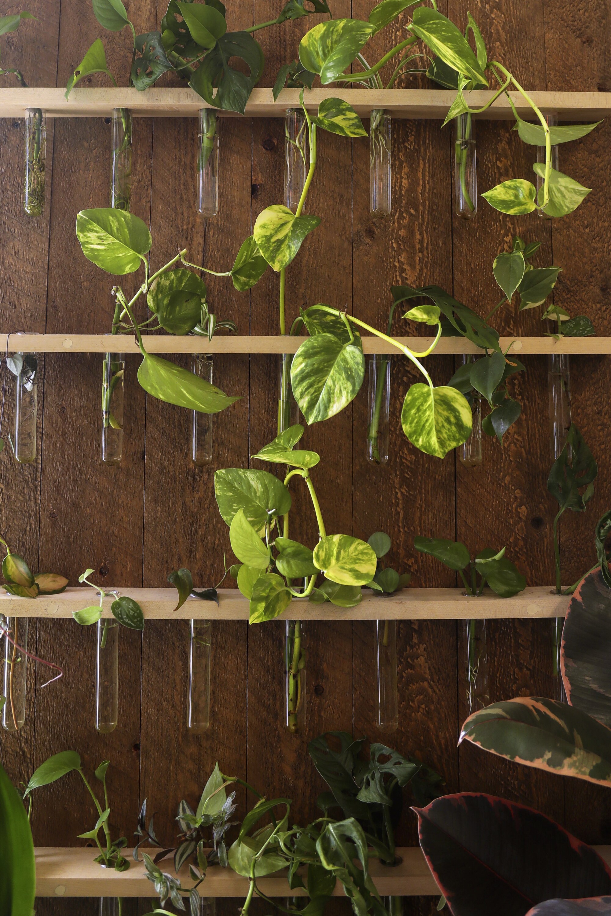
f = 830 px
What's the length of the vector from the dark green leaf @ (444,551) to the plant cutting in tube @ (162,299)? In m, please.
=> The distance is about 0.502 meters.
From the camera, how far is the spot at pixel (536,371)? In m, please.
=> Approximately 1.228 meters.
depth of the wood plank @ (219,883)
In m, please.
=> Roughly 1.091 meters from the viewpoint.
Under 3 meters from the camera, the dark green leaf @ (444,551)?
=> yes
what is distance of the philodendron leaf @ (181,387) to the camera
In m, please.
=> Around 0.984 meters.
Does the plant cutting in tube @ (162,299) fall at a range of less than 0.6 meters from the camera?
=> no
